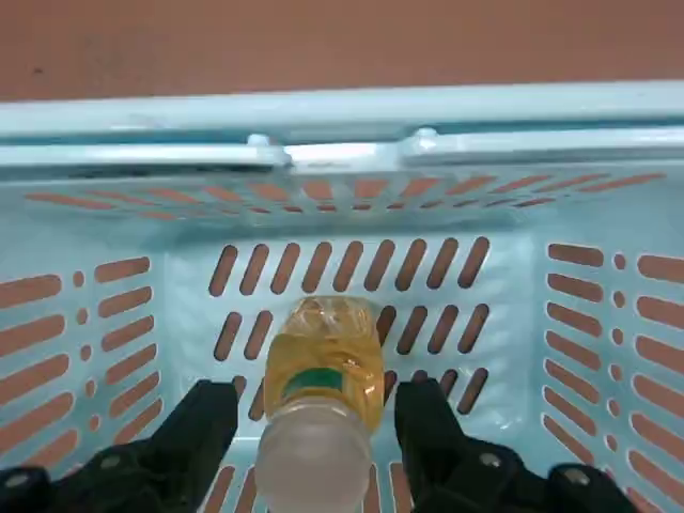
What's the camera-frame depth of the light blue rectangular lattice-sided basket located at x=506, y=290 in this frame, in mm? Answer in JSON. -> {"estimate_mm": 289}
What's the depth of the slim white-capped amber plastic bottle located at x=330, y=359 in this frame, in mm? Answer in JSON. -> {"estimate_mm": 192}
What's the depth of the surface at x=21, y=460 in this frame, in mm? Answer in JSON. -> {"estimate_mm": 175}
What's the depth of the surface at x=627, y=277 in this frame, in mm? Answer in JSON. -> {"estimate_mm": 200}
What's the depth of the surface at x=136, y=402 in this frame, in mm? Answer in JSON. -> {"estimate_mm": 253}
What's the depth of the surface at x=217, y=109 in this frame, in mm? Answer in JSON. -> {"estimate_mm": 105}
